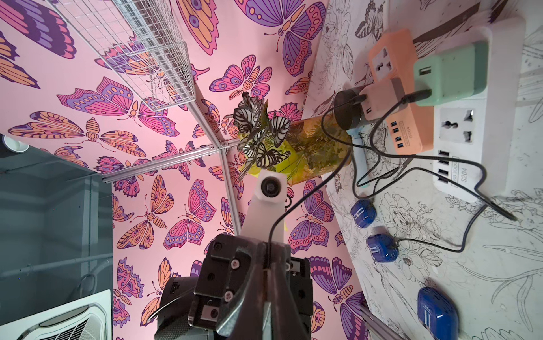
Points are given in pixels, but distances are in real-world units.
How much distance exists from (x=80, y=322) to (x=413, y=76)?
2.750m

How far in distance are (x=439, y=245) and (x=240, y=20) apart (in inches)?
22.21

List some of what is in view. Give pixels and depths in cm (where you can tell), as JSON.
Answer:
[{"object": "orange socket block", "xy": [411, 129], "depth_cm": 25.3}, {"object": "power strip", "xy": [481, 123], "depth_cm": 17.7}, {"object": "green charger", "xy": [452, 77], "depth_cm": 16.0}, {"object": "thin black cable", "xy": [317, 188]}]

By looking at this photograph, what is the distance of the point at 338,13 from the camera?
0.396 meters

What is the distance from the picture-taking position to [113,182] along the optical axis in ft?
2.995

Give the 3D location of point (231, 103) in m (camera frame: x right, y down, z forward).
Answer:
(-0.127, -0.215, 0.696)

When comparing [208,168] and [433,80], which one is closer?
[433,80]

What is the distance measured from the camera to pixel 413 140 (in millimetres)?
257

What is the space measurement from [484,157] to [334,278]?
70.5 cm

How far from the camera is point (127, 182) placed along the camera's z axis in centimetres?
90.9

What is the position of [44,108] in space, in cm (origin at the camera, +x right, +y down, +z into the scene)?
(-60.7, -14.7, 52.0)

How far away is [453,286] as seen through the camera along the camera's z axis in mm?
288

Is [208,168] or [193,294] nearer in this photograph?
[193,294]

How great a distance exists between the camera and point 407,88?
248 mm

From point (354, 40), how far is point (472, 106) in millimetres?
257

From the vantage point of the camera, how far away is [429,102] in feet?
0.565

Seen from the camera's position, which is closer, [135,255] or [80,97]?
[80,97]

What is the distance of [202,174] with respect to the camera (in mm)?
904
